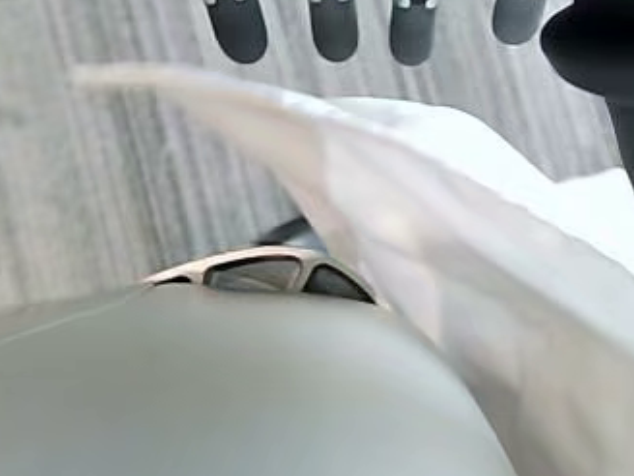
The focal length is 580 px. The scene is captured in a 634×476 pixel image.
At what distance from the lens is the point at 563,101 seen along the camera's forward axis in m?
0.582

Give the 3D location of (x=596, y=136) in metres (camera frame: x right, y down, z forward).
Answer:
(0.296, -0.106, 0.583)

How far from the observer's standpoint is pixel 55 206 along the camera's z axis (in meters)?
0.595

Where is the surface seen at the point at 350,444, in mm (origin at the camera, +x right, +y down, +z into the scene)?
(10, 54, 163)

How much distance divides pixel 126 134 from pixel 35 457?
1.536 feet

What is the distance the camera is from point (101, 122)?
590mm

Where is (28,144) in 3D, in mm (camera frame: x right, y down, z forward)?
(-273, -92, 593)

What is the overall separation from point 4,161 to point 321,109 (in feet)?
1.677

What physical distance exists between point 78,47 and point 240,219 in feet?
0.753

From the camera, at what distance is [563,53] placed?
2.66 inches

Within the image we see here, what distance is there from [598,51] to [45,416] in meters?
0.168

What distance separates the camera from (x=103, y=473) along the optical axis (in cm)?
15.7

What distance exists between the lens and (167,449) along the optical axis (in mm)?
161

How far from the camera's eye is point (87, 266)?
23.50 inches

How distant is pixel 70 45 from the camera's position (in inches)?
23.08

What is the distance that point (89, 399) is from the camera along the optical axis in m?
0.181
